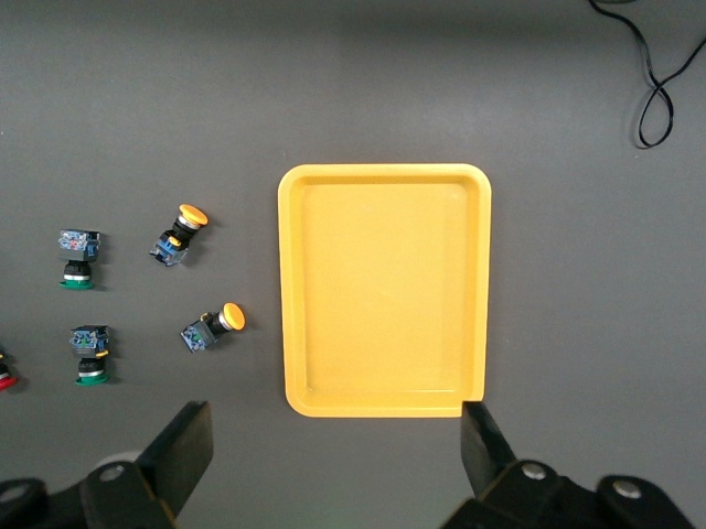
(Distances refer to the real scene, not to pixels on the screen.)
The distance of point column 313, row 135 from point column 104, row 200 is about 29.7 centimetres.
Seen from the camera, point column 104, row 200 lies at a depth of 57.2 centimetres.
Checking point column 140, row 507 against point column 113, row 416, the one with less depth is point column 140, row 507.
